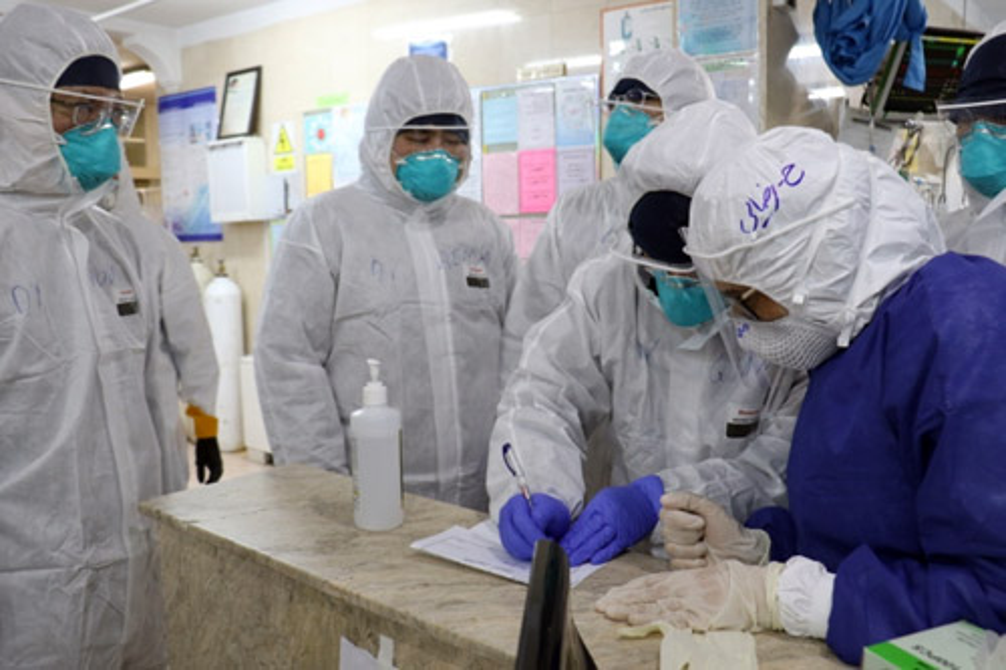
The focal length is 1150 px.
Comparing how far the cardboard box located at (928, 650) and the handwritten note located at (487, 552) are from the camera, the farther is the handwritten note.
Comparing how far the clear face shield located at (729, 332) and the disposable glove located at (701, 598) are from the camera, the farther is the clear face shield.
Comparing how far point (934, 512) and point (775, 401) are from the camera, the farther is point (775, 401).
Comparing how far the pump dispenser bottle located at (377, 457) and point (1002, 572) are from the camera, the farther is the pump dispenser bottle located at (377, 457).
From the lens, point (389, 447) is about 4.9 feet away.
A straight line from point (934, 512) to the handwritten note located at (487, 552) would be 1.8 feet long.
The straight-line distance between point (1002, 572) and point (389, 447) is 2.4 feet.
